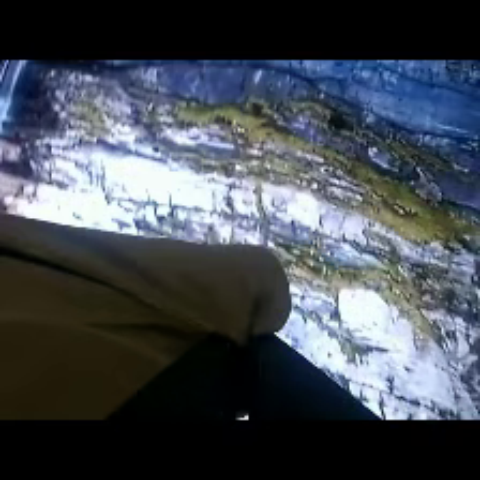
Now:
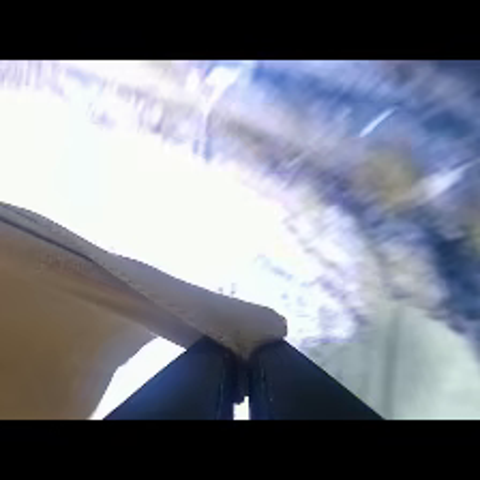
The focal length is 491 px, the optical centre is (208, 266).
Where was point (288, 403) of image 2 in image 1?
on the gripper
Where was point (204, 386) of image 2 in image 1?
on the gripper
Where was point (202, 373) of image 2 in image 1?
on the gripper
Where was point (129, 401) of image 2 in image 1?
on the gripper
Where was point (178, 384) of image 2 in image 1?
on the gripper
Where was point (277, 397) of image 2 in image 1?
on the gripper
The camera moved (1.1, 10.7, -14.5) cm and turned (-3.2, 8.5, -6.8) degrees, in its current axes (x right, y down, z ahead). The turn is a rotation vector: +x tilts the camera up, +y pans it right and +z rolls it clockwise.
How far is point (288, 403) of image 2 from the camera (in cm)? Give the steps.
Match in image 1: it moves with the camera, so can't triangulate
Depth ≈ 10.7 cm
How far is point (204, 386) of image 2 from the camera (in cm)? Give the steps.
Match in image 1: it moves with the camera, so can't triangulate
Depth ≈ 11.2 cm
